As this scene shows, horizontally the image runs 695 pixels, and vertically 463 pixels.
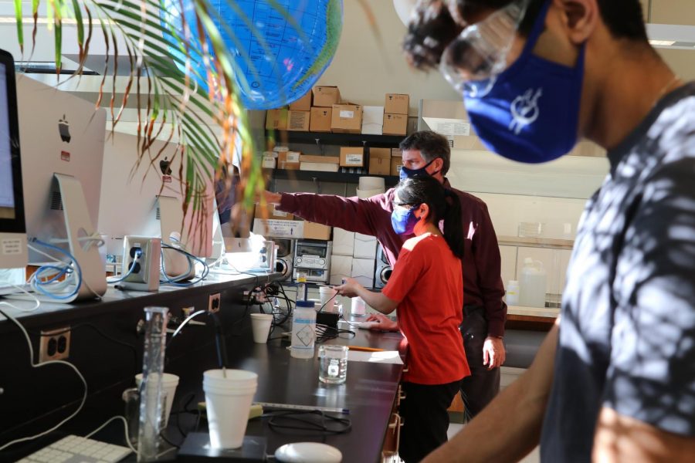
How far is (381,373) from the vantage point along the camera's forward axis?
1.92m

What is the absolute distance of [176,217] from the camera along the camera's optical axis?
2.37 m

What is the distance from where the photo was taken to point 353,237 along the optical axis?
220 inches

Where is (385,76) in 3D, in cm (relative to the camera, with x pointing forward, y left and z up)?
(650, -41, 164)

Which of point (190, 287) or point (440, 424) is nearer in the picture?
point (190, 287)

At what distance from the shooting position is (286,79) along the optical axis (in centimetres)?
197

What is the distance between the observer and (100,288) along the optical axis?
1.55 m

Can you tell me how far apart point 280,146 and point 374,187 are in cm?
114

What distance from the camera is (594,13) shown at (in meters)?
0.70

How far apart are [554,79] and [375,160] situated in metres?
5.34

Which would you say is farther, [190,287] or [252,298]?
[252,298]

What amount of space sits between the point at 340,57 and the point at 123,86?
2438 mm

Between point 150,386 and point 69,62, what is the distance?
232 inches

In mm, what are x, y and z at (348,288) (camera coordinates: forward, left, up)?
(2697, -5, -250)

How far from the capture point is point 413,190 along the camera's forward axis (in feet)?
8.42

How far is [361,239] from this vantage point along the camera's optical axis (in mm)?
5590

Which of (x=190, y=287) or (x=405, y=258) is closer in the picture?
(x=190, y=287)

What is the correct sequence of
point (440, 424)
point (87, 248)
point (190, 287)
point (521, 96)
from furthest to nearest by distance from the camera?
1. point (440, 424)
2. point (190, 287)
3. point (87, 248)
4. point (521, 96)

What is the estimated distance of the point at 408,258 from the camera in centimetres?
240

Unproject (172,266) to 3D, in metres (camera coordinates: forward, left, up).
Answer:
(2.25, 0.64, -0.13)

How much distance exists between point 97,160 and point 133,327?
0.49 meters

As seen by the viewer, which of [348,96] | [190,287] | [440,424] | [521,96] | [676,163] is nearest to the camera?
[676,163]

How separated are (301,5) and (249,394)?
121cm
